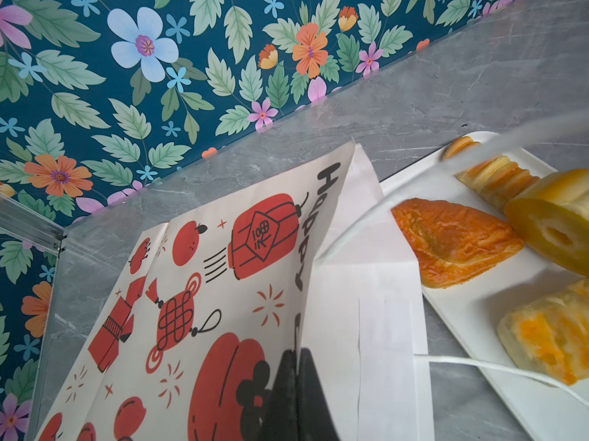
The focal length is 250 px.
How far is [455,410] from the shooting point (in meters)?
0.218

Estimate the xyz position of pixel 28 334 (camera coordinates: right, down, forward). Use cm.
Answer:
(-43.2, 17.4, 40.5)

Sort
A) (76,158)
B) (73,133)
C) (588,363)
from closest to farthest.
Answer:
1. (588,363)
2. (73,133)
3. (76,158)

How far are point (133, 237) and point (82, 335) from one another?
0.147 meters

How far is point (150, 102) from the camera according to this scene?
1.367ft

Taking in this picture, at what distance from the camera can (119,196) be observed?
1.666 ft

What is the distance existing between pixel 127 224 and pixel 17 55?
0.245m

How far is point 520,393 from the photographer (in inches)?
8.30

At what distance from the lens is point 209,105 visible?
456 mm

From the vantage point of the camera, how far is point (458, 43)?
1.587ft

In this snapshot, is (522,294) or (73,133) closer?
(522,294)

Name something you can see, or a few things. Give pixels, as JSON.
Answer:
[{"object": "paper bag", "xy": [208, 290]}]

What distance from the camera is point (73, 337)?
352 mm

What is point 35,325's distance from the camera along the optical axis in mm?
421

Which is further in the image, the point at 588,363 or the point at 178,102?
the point at 178,102

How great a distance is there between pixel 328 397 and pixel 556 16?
0.718 meters

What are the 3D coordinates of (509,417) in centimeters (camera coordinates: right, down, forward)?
(18.6, 15.9, 20.7)

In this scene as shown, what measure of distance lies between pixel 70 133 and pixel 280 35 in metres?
0.373
